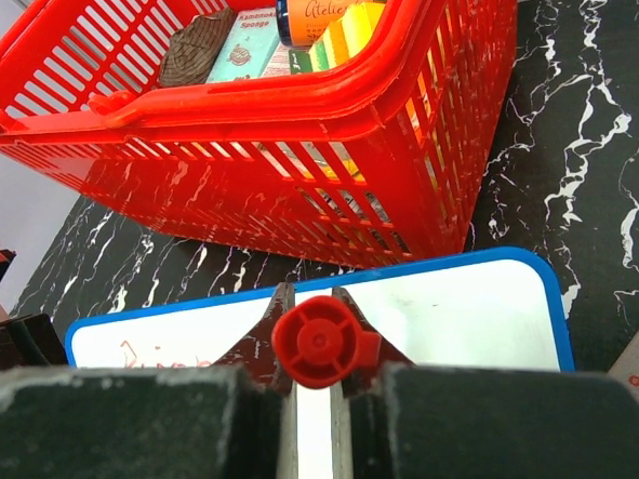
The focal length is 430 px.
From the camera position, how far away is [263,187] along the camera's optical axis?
26.1 cm

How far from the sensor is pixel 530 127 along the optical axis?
376mm

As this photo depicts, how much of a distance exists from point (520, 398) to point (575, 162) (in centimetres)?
36.5

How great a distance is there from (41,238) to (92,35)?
0.38 metres

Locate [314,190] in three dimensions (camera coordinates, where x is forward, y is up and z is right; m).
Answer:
(0.240, 0.027, -0.003)

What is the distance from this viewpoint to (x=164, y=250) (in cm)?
53.0

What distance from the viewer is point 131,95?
0.672 feet

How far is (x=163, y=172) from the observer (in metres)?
0.29

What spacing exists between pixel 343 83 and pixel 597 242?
26.4 cm

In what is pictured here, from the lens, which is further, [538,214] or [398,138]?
[538,214]

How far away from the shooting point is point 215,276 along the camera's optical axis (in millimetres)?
468

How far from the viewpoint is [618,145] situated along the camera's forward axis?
0.33 metres

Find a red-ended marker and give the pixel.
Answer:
(317, 342)

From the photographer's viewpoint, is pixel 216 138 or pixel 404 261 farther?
pixel 404 261

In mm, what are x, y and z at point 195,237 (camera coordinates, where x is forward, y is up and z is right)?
(480, 2, -141)

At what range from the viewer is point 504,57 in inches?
13.91

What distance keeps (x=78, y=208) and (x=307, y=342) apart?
730 millimetres

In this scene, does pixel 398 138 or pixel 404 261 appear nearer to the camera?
pixel 398 138
